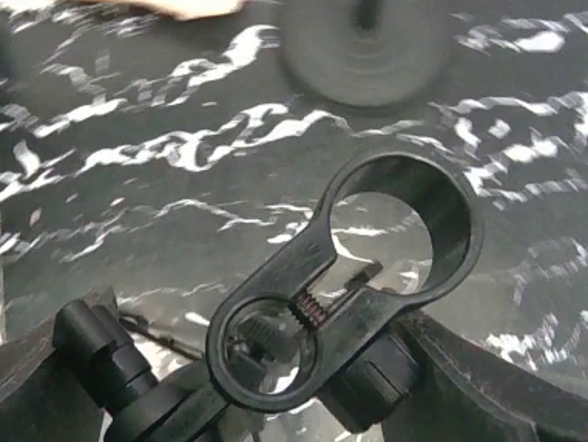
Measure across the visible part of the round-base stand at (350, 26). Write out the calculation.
Actual size ~ 10.7 cm
Opposite edges: (281, 26), (448, 26)
Size in the image = 448 - 281 = 167 px
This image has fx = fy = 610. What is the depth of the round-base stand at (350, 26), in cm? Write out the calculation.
Distance from the camera = focal length * actual size / size in the image = 610 * 10.7 / 167 = 39.1 cm
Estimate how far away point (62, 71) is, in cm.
40.5
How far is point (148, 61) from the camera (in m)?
0.402
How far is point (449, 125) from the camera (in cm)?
37.8
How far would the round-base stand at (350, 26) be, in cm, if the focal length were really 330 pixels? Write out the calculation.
Distance from the camera = focal length * actual size / size in the image = 330 * 10.7 / 167 = 21.1 cm
